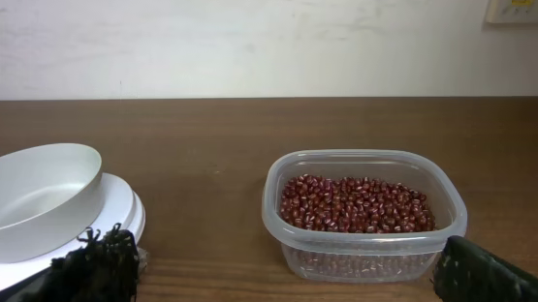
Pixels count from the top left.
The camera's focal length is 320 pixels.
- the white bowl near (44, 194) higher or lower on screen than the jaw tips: higher
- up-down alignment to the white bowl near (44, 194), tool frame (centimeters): 11.6 down
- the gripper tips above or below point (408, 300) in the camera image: above
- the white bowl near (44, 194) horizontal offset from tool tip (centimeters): 25.3 left
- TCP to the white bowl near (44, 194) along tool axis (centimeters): 18.9
